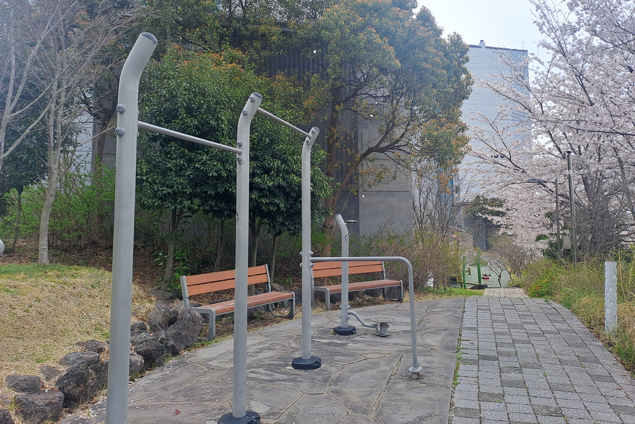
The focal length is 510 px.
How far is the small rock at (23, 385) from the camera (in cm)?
395.0
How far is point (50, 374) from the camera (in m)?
4.160
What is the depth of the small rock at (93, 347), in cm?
465.0
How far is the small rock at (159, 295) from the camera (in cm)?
750.0
